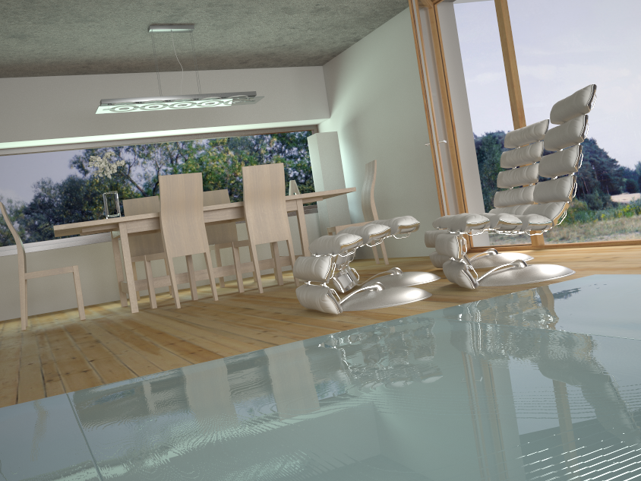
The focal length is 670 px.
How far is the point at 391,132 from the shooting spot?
23.4 ft

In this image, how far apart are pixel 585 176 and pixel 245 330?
9.95ft

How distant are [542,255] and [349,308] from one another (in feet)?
6.89

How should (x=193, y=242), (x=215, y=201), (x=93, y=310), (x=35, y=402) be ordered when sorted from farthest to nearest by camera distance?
(x=215, y=201), (x=93, y=310), (x=193, y=242), (x=35, y=402)

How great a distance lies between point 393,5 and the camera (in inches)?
252

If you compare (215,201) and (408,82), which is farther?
(215,201)

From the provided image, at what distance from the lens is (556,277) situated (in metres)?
3.49

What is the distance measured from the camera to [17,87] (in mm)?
6935

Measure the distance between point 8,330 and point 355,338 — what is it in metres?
3.87

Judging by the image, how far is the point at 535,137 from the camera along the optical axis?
15.9 feet

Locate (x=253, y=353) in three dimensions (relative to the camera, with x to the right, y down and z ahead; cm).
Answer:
(-26, 44, 261)

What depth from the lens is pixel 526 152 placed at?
4.83 metres

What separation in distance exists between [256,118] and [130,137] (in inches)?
57.8

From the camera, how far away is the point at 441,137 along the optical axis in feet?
19.2

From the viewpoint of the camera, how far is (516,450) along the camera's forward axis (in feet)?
3.93

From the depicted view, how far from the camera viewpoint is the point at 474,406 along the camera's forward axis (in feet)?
4.91

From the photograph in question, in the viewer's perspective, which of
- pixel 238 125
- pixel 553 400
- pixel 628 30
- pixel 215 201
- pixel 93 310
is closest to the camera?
pixel 553 400

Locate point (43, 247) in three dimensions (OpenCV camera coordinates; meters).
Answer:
(-2.86, 0.07, 6.97)

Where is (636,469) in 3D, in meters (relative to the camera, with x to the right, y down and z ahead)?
(0.49, 0.35, 1.04)

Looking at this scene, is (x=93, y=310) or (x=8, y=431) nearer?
(x=8, y=431)

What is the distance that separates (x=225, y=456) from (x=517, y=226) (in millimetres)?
2441

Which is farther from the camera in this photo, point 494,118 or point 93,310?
point 494,118

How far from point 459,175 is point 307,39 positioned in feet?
7.28
